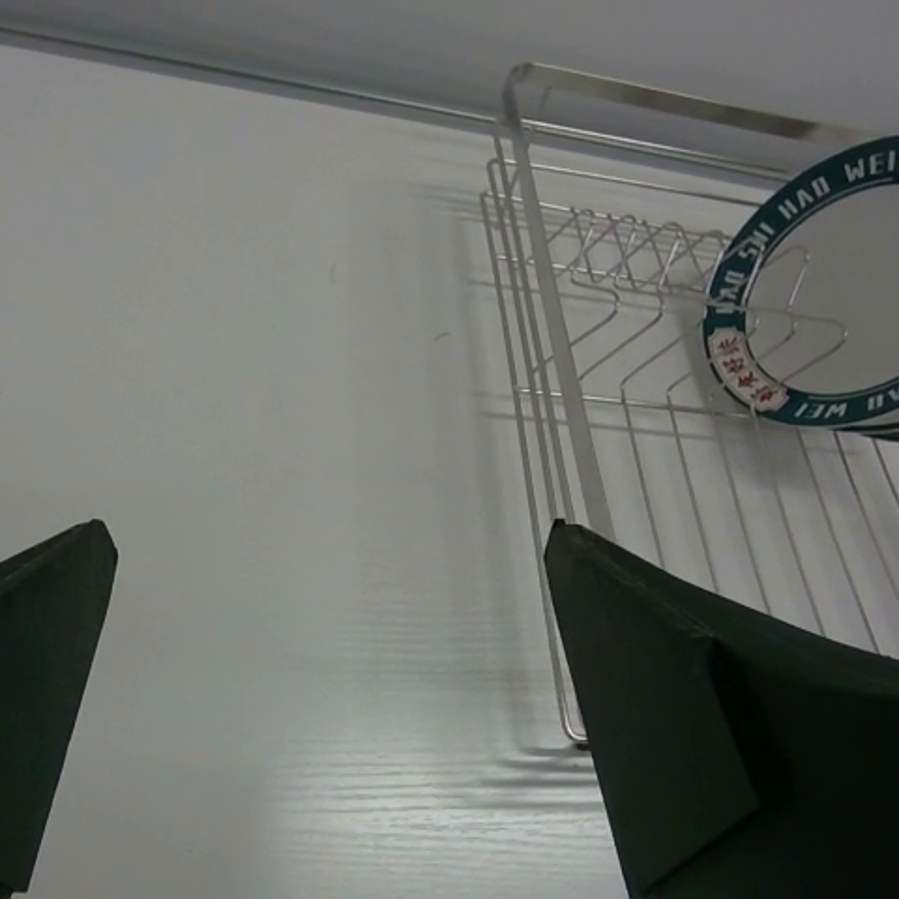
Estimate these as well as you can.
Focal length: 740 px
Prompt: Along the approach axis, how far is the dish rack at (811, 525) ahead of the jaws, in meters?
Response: 0.173

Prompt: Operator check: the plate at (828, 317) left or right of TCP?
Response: right

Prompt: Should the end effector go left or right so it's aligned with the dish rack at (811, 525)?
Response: right

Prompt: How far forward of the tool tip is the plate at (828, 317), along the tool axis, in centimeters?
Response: 26.7

